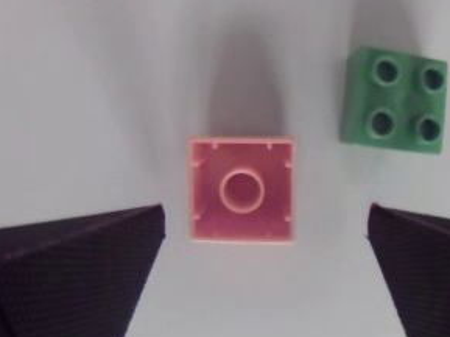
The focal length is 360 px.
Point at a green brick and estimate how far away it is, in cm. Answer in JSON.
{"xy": [396, 99], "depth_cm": 10.6}
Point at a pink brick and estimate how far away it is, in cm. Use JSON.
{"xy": [240, 189], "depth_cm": 10.6}
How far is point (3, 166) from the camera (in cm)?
12.2
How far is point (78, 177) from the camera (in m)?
0.123
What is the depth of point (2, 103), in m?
0.123
